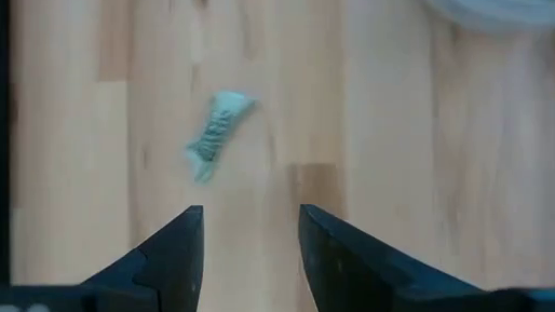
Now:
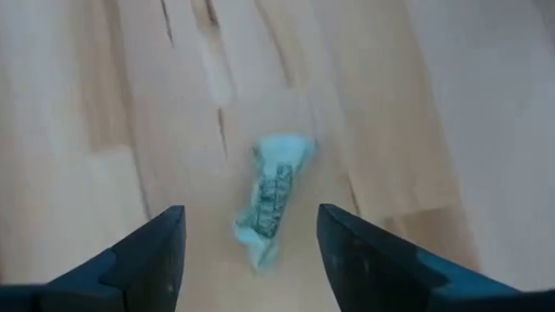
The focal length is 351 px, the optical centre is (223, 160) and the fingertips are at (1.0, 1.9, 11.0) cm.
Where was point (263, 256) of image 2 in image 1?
[201, 173]
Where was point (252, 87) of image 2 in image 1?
[220, 54]
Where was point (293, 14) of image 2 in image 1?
[261, 5]
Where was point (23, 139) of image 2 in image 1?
[50, 67]
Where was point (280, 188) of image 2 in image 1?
[221, 125]
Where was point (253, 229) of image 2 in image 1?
[197, 152]
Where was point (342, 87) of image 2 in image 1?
[283, 65]
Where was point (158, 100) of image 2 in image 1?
[152, 51]
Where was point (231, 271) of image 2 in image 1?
[176, 178]
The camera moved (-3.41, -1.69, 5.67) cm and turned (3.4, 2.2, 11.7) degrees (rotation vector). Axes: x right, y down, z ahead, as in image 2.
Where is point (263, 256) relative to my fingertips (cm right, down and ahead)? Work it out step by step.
Same point in image 1: (201, 173)
Lens distortion: small
Corrected for the turn = (201, 173) rotated by (-3.4, -2.2, -11.7) degrees = (193, 199)
Parallax in x = 193 - 263 = -70 px
Pixels from centre = 193 - 223 = -30 px
Depth = (focal length × move right - pixels from centre × move ahead) / parallax = (351 × (-3.41) - (-30) × 5.67) / (-70) = (-1196.91 - (-170.1)) / (-70) = -1026.81 / (-70) = 14.7 cm
Right of the camera = (x - centre x) × depth / focal length = (263 - 223) × 14.7 / 351 = 1.7 cm
Down from the camera = (y - centre y) × depth / focal length = (256 - 160) × 14.7 / 351 = 4.0 cm
Offset = (right, down, depth) - fingertips = (1.7, 4.0, 14.7) - (1.0, 1.9, 11.0) = (0.7, 2.1, 3.7) cm
Between the fingers? no
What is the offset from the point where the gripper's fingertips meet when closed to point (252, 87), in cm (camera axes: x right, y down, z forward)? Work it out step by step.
Same point in image 1: (220, 54)
Lens distortion: small
Corrected for the turn = (220, 54) rotated by (-3.4, -2.2, -11.7) degrees = (188, 80)
Parallax in x = 188 - 252 = -64 px
Pixels from centre = 188 - 223 = -35 px
Depth = (focal length × move right - pixels from centre × move ahead) / parallax = (351 × (-3.41) - (-35) × 5.67) / (-64) = (-1196.91 - (-198.45)) / (-64) = -998.46 / (-64) = 15.6 cm
Right of the camera = (x - centre x) × depth / focal length = (252 - 223) × 15.6 / 351 = 1.3 cm
Down from the camera = (y - centre y) × depth / focal length = (87 - 160) × 15.6 / 351 = -3.2 cm
Offset = (right, down, depth) - fingertips = (1.3, -3.2, 15.6) - (1.0, 1.9, 11.0) = (0.3, -5.1, 4.6) cm
Between the fingers? no
